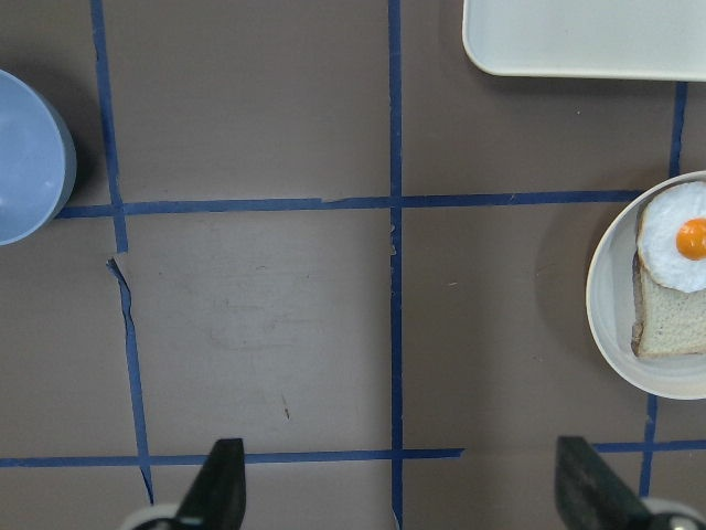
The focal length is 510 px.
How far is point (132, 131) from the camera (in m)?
0.430
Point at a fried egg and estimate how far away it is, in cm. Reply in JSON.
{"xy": [673, 226], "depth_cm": 42.4}
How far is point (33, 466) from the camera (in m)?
0.485
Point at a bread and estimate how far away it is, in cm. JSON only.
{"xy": [670, 326], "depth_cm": 45.0}
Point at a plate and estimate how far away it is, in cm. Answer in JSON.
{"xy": [677, 378], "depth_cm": 46.5}
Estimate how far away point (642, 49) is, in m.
0.421
